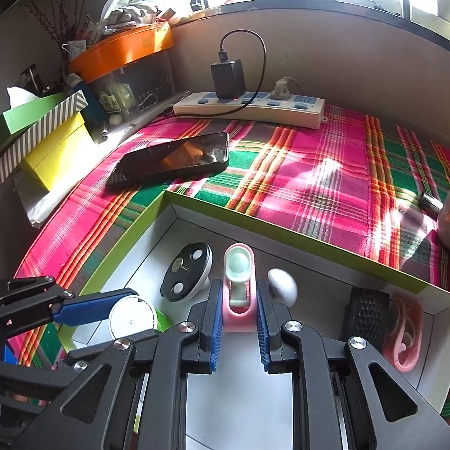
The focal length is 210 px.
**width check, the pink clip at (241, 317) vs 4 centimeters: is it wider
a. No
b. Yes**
a

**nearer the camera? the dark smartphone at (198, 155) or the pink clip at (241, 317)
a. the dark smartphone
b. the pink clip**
b

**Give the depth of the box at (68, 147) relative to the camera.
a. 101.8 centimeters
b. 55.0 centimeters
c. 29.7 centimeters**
c

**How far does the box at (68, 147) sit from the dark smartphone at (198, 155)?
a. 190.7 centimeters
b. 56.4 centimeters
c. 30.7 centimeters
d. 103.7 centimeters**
c

